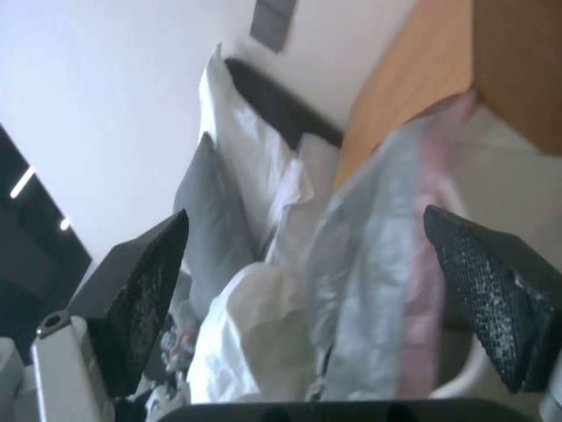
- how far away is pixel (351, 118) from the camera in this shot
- 782 mm.
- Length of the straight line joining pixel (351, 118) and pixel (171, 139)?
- 806 mm.
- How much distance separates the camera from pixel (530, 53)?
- 407 mm.
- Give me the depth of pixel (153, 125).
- 1205 mm.
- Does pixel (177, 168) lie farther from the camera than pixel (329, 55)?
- Yes.
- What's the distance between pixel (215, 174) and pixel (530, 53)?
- 679 mm.
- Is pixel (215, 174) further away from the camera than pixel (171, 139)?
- No.
